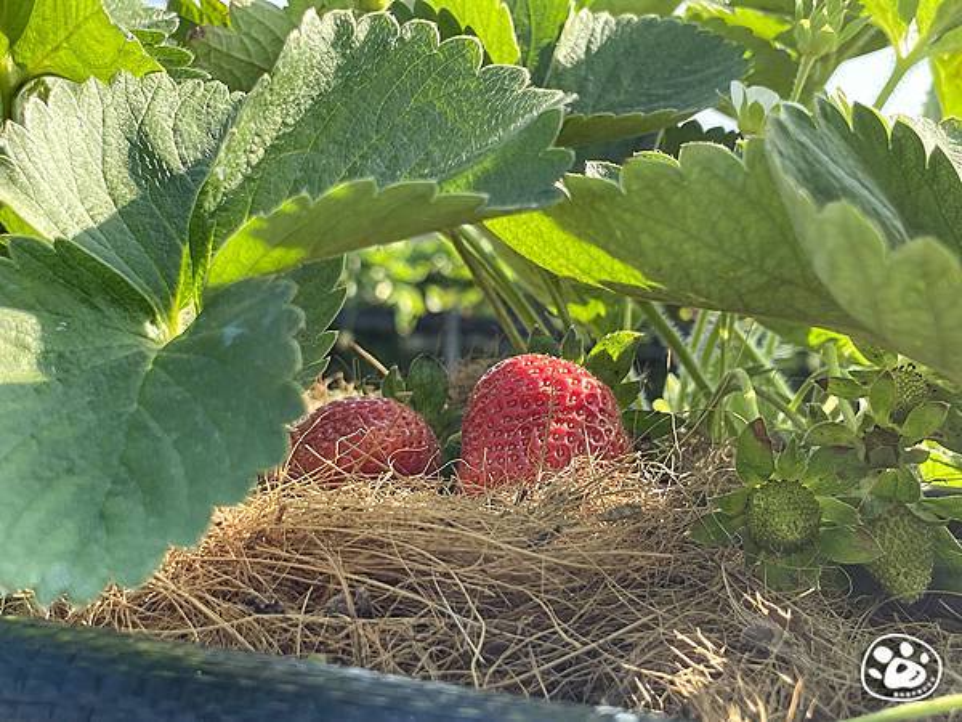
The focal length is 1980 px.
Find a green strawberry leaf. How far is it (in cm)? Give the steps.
Position in the image: (379, 143)
Endpoints: (202, 194), (558, 95)
Apparent size = sqrt((558 - 202)^2 + (194 - 95)^2) = 370 px
Actual size: about 6.8 cm
Depth = focal length * actual size / apparent size = 1980 * 6.8 / 370 = 36.4 cm
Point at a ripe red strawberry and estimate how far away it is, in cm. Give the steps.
Position in the image: (536, 421)
Endpoints: (462, 442), (614, 400)
Apparent size = sqrt((614 - 462)^2 + (442 - 400)^2) = 158 px
Actual size: about 3.2 cm
Depth = focal length * actual size / apparent size = 1980 * 3.2 / 158 = 40.1 cm
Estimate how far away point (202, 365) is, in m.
0.328
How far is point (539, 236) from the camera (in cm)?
40.2
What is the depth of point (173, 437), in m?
0.319
